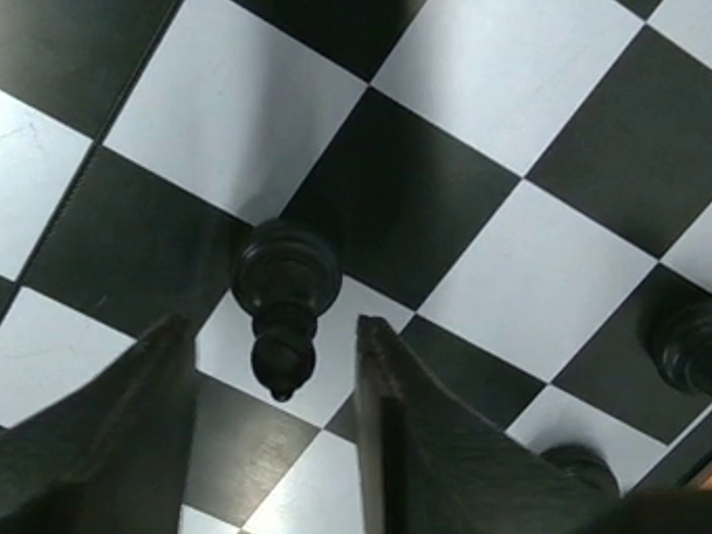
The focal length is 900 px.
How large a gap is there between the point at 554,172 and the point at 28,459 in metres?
0.101

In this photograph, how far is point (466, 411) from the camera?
10.0 cm

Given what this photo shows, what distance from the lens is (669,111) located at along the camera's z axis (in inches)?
5.91

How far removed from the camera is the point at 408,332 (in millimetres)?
168

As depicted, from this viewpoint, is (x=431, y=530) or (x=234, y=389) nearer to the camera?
(x=431, y=530)

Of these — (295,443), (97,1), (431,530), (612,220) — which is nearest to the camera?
(431,530)

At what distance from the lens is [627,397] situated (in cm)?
18.0

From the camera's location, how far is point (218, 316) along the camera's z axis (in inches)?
6.42

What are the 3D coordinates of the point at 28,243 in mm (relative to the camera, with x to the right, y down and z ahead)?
(-57, -4, 153)

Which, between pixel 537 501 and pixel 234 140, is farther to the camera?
pixel 234 140

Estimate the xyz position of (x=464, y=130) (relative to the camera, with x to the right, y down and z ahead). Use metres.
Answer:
(0.018, -0.023, 0.149)

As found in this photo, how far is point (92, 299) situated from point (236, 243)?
2.8cm

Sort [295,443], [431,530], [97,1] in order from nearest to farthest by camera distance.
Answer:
[431,530]
[97,1]
[295,443]

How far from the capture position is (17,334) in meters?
0.162

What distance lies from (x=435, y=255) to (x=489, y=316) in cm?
1.7

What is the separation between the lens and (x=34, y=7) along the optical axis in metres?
0.133

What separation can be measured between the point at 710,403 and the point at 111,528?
13.6 centimetres

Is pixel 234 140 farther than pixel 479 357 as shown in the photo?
No

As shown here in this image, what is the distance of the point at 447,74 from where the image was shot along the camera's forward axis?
5.66 inches

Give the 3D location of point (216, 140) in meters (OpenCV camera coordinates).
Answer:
(-0.023, -0.021, 0.146)

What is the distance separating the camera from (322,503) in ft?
0.617

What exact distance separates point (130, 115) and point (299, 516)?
0.093m

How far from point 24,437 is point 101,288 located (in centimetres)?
7.0
